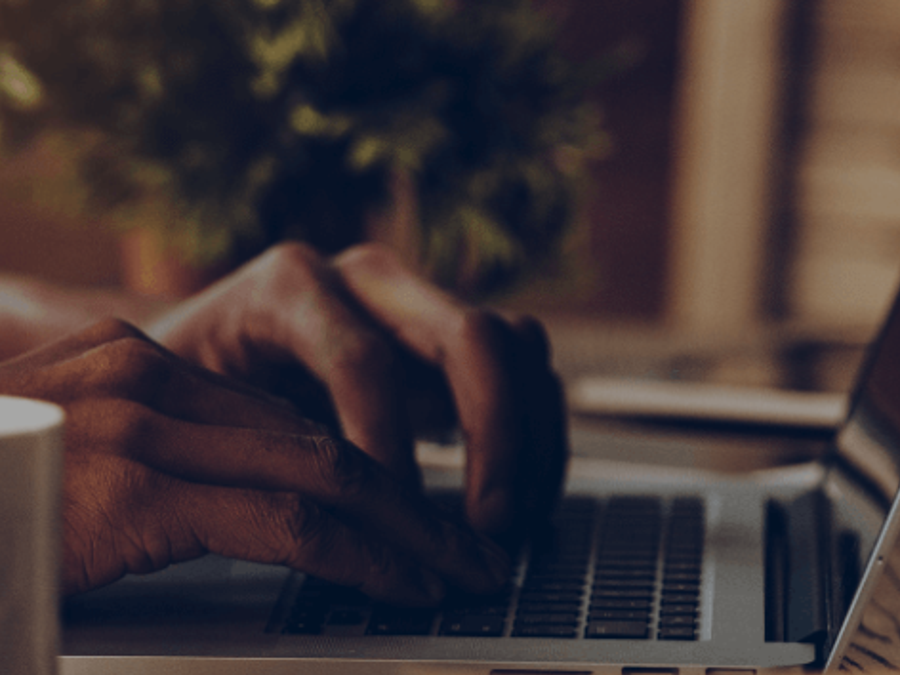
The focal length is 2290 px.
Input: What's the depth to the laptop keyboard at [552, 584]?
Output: about 74.2cm
